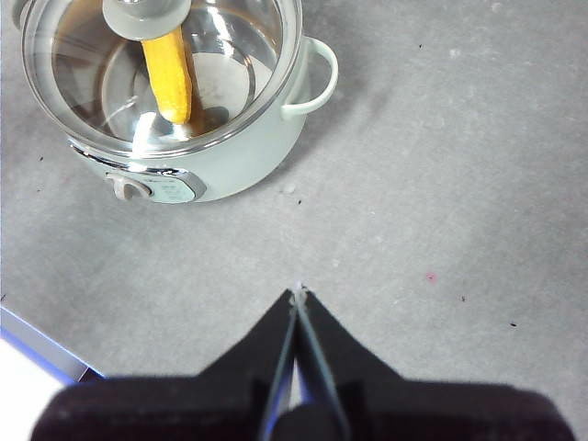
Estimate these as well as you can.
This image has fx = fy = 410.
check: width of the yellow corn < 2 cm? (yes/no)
No
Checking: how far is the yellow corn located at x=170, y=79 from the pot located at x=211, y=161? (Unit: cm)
8.2 cm
